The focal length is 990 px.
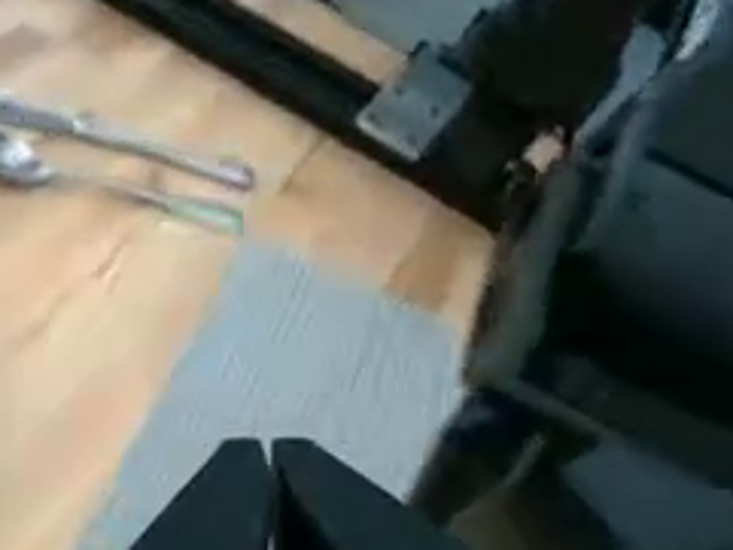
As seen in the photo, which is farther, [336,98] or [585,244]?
[336,98]

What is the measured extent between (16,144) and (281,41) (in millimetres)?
274

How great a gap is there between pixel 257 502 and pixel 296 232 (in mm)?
546

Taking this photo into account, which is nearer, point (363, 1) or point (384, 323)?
point (384, 323)

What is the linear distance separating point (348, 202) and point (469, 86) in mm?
125

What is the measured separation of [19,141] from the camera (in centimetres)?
57.9

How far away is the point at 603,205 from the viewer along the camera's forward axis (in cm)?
22.5

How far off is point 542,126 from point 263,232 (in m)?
0.220

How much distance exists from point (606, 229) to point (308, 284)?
1.252ft

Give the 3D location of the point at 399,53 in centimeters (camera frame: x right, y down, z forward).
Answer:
(2.4, -18.3, 84.0)

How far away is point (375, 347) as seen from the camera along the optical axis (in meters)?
0.575

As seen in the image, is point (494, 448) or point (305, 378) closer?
point (494, 448)

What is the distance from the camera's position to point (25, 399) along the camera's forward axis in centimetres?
44.0

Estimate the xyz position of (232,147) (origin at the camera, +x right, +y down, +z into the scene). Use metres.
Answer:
(-0.093, -0.087, 0.670)

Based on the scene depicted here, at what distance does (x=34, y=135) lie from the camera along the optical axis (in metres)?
0.588

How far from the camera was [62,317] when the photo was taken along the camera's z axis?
0.488 m

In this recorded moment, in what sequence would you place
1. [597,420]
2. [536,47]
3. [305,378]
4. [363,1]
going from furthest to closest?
[363,1]
[536,47]
[305,378]
[597,420]

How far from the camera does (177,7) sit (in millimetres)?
755

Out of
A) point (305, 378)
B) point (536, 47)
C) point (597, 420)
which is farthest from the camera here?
point (536, 47)

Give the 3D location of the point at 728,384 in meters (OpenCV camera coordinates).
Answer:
(0.073, 0.023, 0.220)

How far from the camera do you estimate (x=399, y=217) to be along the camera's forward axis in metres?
0.689

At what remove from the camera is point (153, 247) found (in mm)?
559
